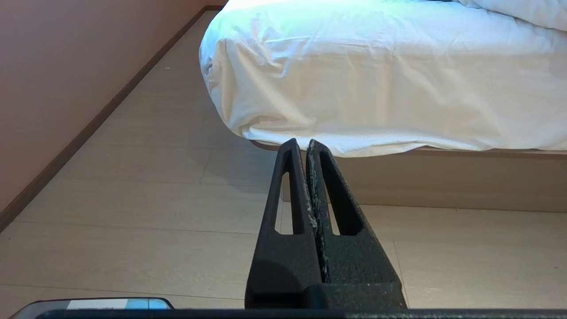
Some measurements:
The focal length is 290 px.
From the look of it, pixel [135, 293] is 73 cm from the camera.
Relative to the camera, pixel [19, 210] sits at a depth of 94 cm.
Between pixel [128, 155] and pixel [45, 239], the one closer to the camera is pixel [45, 239].
Pixel [187, 277] appears at a camera distance of 76 cm.
Pixel [128, 155] lies at a distance from pixel [396, 27] of about 105 cm.
